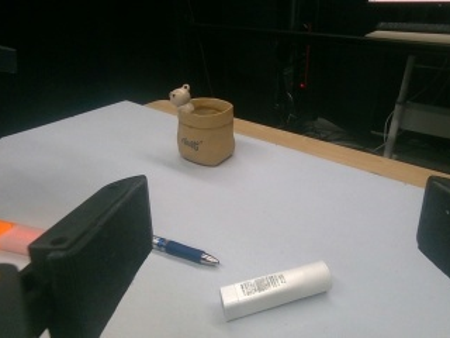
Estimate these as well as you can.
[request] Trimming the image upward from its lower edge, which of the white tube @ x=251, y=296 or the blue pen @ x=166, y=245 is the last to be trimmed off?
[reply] The blue pen
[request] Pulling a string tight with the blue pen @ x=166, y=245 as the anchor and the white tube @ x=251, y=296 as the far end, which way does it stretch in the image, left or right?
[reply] Right
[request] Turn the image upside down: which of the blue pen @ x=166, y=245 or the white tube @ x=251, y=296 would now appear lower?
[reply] The blue pen
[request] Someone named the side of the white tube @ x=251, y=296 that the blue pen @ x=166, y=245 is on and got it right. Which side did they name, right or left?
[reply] Left
